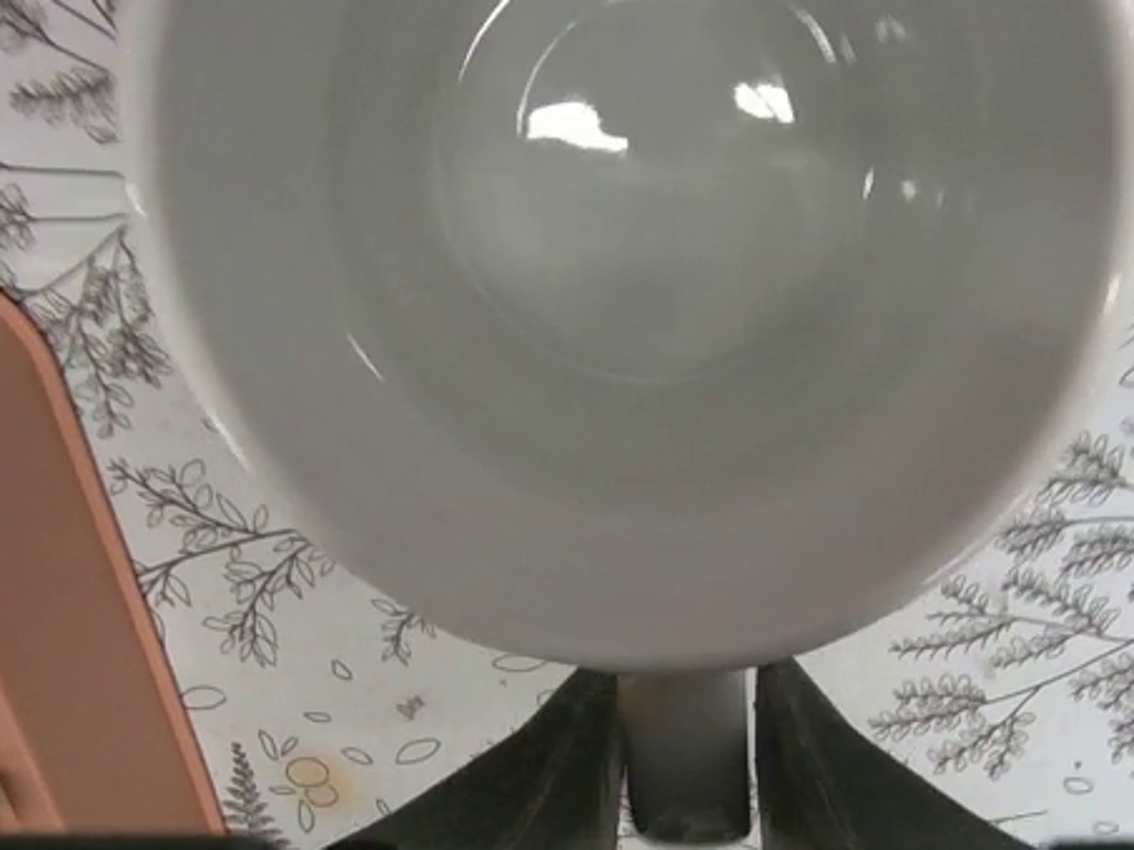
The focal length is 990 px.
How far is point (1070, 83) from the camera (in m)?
0.086
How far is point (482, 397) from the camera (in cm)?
12.3
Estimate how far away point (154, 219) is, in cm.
8.3
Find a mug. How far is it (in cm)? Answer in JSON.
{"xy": [643, 289], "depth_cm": 14.4}
